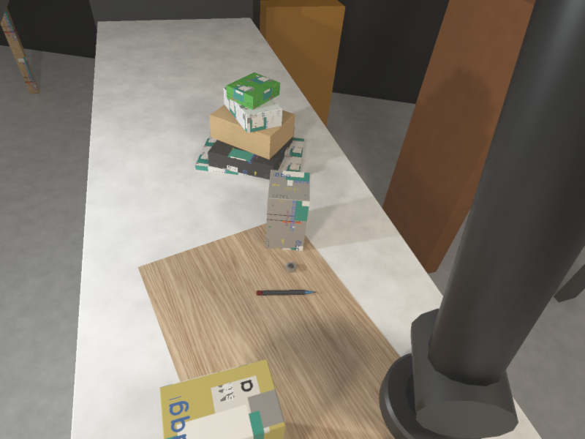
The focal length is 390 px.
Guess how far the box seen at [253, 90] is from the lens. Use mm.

The depth is 752 millimeters.

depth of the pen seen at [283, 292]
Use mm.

The pen seen at [283, 292] sits about 618 millimeters away.

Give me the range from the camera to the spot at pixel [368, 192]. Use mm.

Depth: 826 millimeters.

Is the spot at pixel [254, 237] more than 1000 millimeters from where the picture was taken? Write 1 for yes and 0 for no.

0

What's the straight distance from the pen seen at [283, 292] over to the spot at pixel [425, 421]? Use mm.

The distance is about 275 millimeters.

